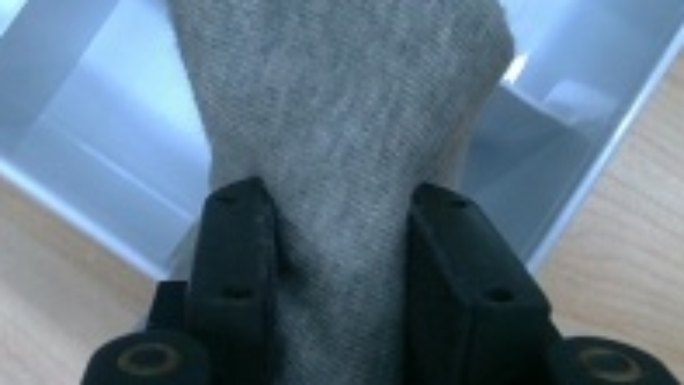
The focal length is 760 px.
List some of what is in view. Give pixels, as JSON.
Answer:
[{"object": "tray", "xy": [647, 98]}, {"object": "grey sock", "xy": [328, 91]}]

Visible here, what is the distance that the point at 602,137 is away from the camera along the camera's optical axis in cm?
16.3

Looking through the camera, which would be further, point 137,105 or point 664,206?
point 664,206

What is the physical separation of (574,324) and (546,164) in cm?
7.7

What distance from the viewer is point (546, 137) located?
7.42 inches

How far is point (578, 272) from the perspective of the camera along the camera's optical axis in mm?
240

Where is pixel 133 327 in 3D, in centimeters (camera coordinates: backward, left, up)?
(-22.0, 6.2, -4.1)

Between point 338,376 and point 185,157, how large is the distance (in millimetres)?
143

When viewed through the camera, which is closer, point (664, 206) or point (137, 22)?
point (137, 22)

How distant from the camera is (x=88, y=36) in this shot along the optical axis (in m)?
0.218

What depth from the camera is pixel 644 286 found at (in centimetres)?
24.2

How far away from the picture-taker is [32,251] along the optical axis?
0.218 meters

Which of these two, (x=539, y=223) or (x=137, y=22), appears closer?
(x=539, y=223)

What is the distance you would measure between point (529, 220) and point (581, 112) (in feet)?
0.104

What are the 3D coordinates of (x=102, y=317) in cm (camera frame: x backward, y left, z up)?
(-22.0, 7.2, -3.8)

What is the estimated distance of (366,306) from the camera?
0.092 meters

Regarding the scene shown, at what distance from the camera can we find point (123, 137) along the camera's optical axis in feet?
0.724

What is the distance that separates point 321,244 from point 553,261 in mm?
163
